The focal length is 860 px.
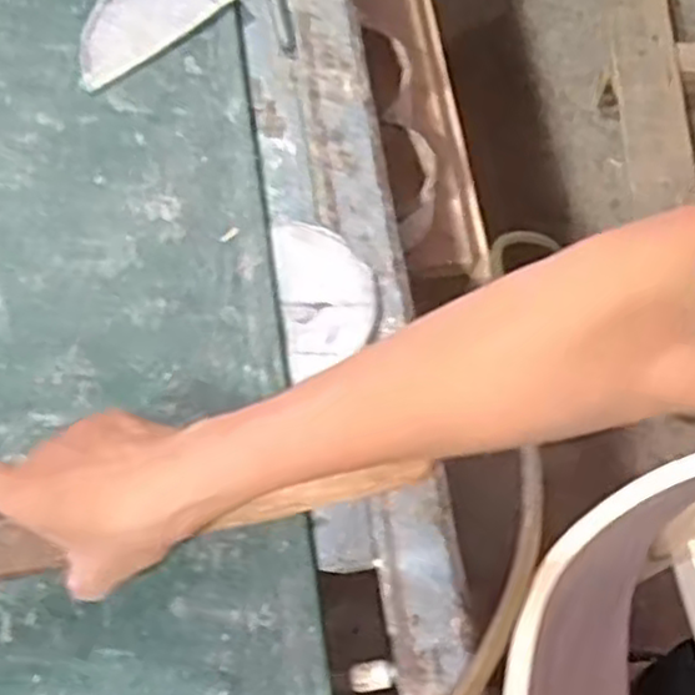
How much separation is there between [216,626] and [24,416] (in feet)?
0.545

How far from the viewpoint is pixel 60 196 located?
1.849 feet

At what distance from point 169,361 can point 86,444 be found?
0.374 feet

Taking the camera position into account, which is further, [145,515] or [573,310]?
[145,515]

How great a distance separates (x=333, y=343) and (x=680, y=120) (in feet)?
2.770

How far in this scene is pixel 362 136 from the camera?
0.577 m

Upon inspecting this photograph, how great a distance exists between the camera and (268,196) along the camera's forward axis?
1.847 feet

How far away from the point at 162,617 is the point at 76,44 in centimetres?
37.8

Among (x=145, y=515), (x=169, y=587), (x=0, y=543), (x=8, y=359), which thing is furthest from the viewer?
(x=8, y=359)

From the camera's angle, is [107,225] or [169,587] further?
[107,225]

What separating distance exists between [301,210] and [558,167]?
34.29 inches

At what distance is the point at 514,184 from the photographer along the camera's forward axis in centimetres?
128.4

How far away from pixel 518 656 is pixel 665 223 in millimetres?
257

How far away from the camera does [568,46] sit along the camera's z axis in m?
1.404

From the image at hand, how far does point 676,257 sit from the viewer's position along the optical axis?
0.286m

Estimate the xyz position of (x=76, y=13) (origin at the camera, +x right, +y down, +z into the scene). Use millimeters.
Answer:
(-178, -220, 615)

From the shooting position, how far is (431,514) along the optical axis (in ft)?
1.575

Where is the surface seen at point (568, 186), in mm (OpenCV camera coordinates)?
(336, -243, 1318)

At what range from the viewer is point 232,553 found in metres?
0.474

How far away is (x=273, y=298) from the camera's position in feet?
1.733

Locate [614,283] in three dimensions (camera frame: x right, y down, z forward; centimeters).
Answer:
(9.2, -2.2, 29.6)

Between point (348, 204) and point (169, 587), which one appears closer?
point (169, 587)

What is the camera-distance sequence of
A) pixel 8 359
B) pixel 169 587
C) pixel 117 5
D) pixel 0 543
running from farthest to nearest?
pixel 117 5, pixel 8 359, pixel 169 587, pixel 0 543
